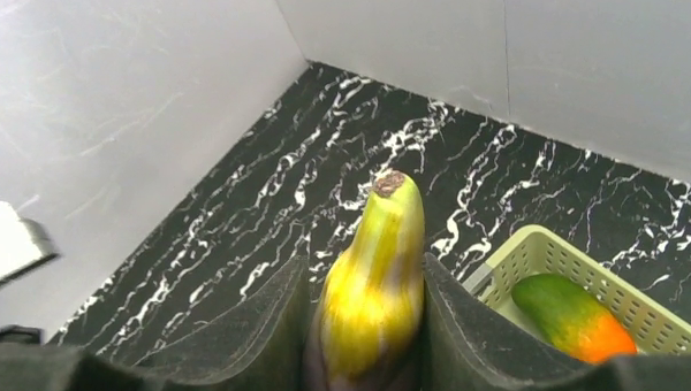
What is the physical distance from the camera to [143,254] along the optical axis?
0.733 m

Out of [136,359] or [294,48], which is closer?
[136,359]

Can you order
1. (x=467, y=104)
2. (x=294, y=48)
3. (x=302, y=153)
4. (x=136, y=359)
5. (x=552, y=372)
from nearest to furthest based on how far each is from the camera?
(x=552, y=372)
(x=136, y=359)
(x=467, y=104)
(x=302, y=153)
(x=294, y=48)

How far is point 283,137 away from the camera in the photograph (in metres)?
0.781

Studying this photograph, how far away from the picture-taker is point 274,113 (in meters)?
0.822

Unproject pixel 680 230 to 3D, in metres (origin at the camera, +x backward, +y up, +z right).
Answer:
(-0.507, -0.037, 0.353)

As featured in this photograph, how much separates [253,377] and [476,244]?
526 mm

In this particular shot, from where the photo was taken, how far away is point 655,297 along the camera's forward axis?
1.569 ft

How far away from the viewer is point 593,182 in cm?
57.2

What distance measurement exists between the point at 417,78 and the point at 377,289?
2.130 ft

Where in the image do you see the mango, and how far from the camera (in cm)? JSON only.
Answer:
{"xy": [570, 314], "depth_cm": 44.1}

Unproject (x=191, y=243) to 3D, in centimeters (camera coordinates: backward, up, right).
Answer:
(-71.6, -6.8, -21.7)

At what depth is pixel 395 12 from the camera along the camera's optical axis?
641 millimetres

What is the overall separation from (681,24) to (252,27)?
58.7cm

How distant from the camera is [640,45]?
1.496 feet

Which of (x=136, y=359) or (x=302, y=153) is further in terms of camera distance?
(x=302, y=153)

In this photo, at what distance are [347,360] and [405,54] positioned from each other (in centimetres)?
63.9

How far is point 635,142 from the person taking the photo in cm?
54.6
